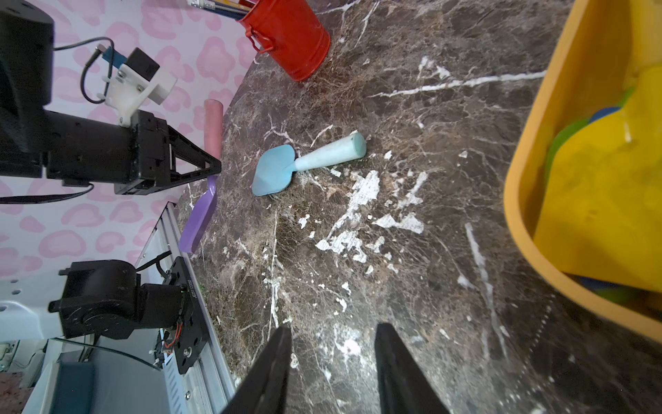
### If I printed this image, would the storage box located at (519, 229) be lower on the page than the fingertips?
No.

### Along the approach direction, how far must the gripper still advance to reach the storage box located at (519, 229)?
About 3.2 cm, forward only.

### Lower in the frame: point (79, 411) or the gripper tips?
In the frame, point (79, 411) appears lower than the gripper tips.

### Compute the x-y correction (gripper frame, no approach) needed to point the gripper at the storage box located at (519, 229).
It's 9.0 cm right and 3.0 cm up in the gripper's frame.

